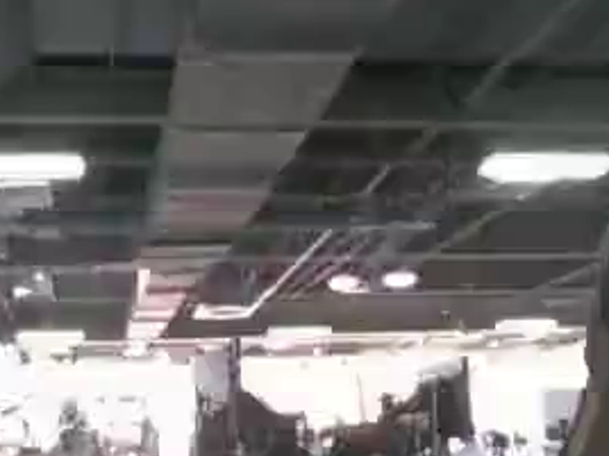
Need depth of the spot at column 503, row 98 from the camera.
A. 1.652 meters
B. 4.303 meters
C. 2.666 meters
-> A. 1.652 meters
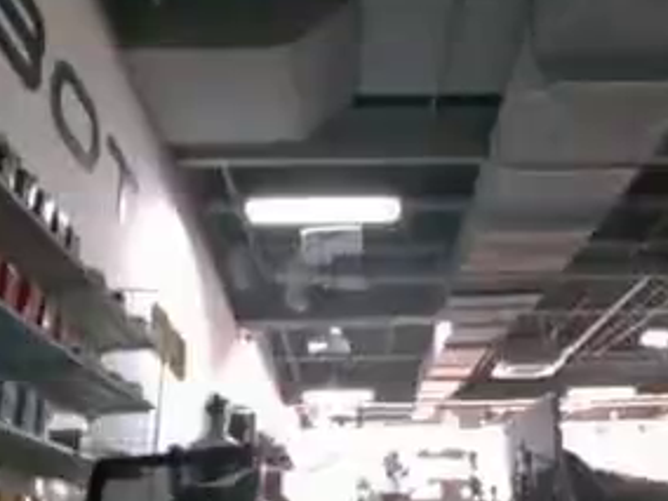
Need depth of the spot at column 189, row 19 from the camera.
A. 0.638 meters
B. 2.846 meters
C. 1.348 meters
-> C. 1.348 meters
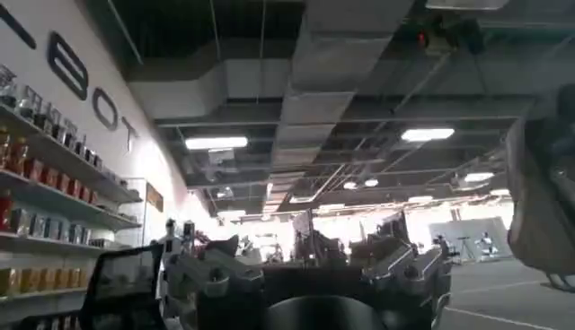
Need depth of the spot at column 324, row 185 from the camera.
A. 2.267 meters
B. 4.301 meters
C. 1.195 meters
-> A. 2.267 meters
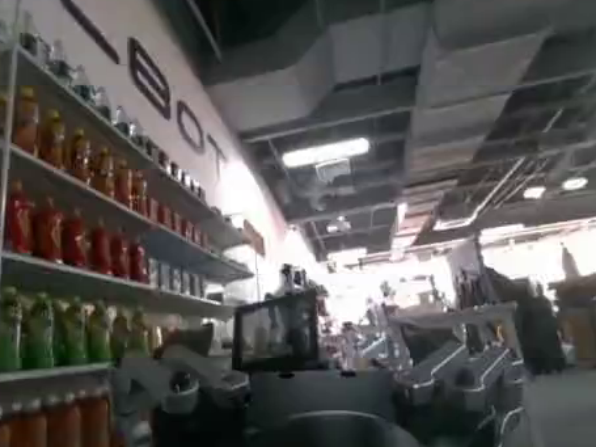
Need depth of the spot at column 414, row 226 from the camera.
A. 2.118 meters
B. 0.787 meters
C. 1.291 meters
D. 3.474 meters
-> A. 2.118 meters
